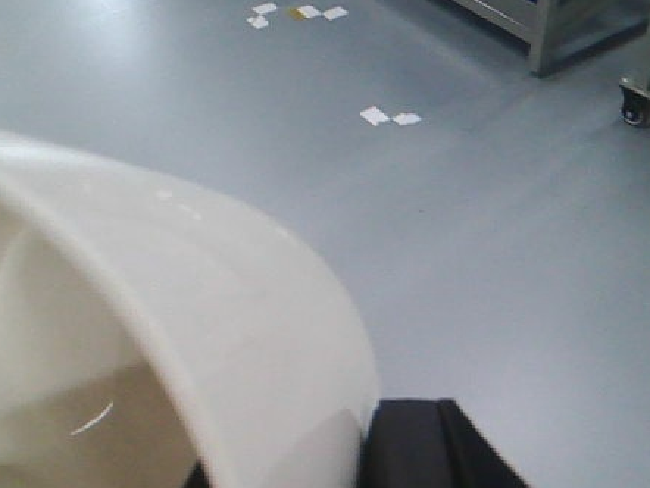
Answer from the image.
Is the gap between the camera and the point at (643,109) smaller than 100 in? yes
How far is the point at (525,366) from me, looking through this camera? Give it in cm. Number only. 123.9
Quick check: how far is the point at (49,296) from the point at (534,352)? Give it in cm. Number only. 117.2
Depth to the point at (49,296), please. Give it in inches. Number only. 7.2
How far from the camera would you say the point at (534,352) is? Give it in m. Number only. 1.259
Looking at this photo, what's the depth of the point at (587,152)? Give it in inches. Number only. 64.0
